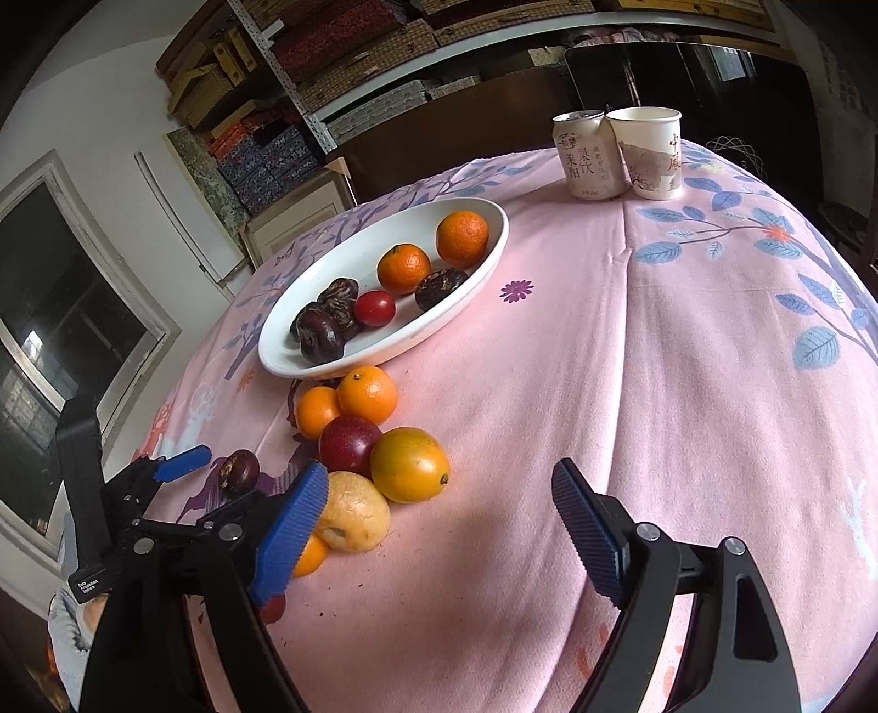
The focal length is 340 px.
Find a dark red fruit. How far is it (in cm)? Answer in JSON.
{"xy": [376, 307], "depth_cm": 25.1}
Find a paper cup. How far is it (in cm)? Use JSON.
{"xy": [647, 132], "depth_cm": 18.9}
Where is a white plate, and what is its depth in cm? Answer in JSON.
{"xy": [355, 258], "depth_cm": 38.2}
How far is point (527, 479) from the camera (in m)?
0.146
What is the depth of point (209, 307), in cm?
124.4
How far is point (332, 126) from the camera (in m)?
1.001
